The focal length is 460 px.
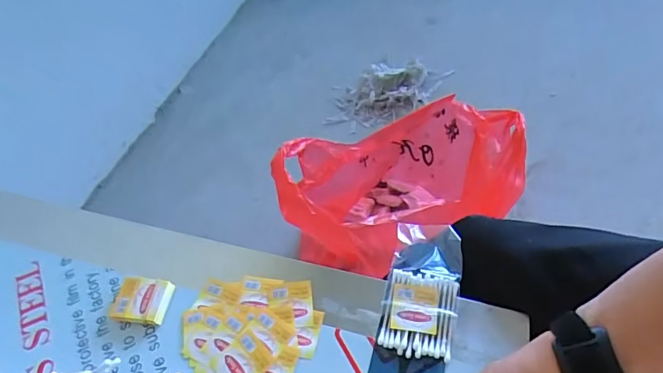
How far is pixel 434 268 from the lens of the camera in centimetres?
43.3

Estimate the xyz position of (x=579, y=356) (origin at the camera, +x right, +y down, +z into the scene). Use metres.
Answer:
(0.161, 0.111, 0.301)

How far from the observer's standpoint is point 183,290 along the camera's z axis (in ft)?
1.44

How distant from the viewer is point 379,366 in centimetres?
38.6

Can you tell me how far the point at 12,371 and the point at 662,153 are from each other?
129.2 centimetres

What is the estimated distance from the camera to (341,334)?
0.41m

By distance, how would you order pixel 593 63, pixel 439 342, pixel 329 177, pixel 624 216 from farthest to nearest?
1. pixel 593 63
2. pixel 624 216
3. pixel 329 177
4. pixel 439 342

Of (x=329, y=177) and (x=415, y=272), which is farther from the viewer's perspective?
(x=329, y=177)

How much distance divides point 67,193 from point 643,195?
1408mm

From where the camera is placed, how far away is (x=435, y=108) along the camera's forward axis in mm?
897

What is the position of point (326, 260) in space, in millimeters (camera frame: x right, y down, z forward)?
(-10, 149, 936)

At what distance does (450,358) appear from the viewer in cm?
38.3

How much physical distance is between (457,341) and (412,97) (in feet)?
3.19

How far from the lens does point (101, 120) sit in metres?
1.24

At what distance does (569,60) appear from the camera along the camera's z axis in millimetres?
1342

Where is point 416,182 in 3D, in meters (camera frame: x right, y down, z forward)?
(0.188, -0.010, 1.022)

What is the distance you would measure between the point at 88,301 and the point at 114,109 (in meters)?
0.96

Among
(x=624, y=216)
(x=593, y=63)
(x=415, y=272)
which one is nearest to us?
(x=415, y=272)

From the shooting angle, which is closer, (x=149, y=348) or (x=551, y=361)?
(x=551, y=361)

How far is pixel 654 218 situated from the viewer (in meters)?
1.13

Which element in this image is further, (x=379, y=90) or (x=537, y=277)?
(x=379, y=90)

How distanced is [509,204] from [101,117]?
1.06 meters

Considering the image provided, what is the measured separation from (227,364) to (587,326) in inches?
10.95
